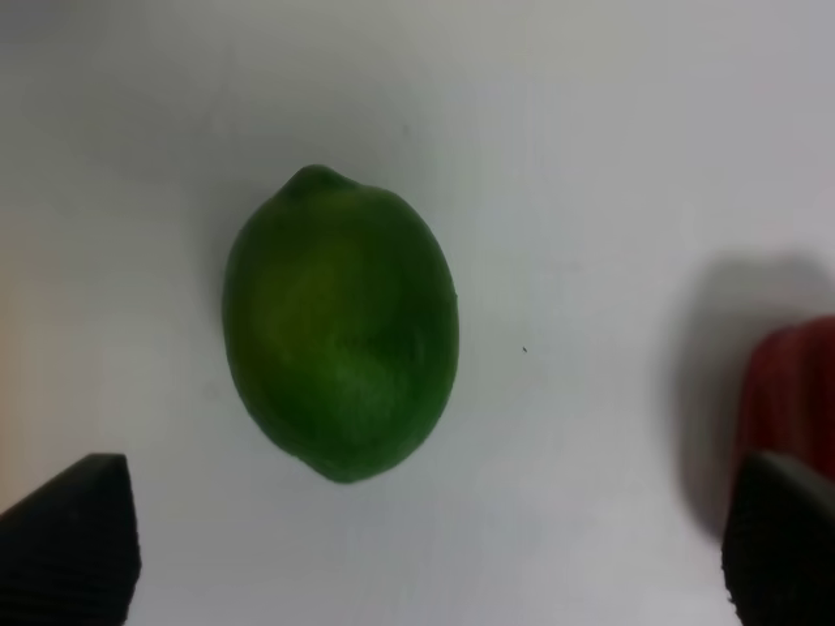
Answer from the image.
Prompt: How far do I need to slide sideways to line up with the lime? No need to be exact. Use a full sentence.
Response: With respect to the gripper tips, the lateral displacement of the lime is 0.02 metres to the left.

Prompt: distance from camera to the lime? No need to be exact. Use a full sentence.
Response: From the look of it, the lime is 0.18 metres from the camera.

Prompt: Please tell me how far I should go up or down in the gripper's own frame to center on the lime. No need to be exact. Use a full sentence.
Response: The up/down move of the end effector in its own frame that lines it up with the lime is 0.01 metres up.

